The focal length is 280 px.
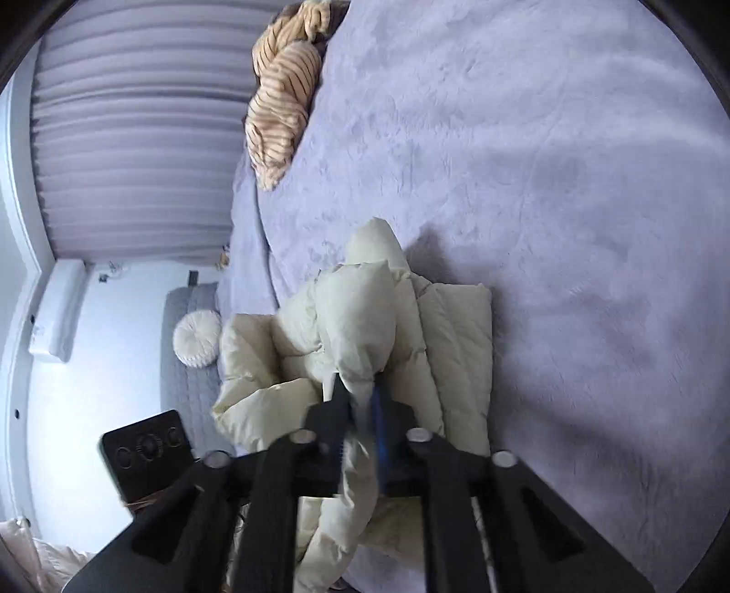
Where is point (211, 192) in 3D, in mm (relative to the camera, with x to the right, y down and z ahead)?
(-1081, -876, 1731)

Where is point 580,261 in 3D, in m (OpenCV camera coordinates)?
(0.129, -0.029, 0.123)

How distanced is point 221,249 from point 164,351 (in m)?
1.141

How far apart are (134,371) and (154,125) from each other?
1700 mm

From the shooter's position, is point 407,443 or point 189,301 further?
point 189,301

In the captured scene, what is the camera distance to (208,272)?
7.509ft

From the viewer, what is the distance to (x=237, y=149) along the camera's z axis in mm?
1505

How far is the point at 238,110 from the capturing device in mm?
1259

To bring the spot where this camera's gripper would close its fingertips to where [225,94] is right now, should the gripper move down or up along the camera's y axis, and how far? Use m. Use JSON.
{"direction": "up", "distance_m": 1.301}

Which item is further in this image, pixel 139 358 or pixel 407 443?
pixel 139 358

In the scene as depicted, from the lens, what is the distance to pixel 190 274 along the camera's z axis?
2.189m

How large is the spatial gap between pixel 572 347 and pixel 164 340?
2.057 meters

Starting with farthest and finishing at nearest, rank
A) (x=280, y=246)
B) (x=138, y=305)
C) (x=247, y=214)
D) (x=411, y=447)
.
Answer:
(x=138, y=305) → (x=247, y=214) → (x=280, y=246) → (x=411, y=447)

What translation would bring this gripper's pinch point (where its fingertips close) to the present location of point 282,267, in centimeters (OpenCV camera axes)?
(-13.6, -11.4, 35.3)

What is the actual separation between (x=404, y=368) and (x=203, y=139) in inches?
76.28

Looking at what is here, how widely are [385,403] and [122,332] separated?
2.422m

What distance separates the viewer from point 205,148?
1.412 metres

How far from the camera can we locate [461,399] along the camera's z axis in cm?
14.5

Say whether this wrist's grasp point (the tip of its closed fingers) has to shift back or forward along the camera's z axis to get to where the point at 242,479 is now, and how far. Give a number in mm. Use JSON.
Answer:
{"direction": "back", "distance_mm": 62}

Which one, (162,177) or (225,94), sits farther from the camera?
(162,177)

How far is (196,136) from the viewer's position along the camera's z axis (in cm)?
130.0

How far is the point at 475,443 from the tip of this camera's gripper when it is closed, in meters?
0.081

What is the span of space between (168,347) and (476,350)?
76.69 inches

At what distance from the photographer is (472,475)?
0.068 metres

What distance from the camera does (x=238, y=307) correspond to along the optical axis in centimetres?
88.2

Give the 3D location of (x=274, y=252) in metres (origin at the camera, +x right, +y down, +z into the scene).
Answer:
(-0.161, -0.113, 0.520)

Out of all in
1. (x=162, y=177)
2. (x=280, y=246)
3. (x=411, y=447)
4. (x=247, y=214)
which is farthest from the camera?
(x=162, y=177)
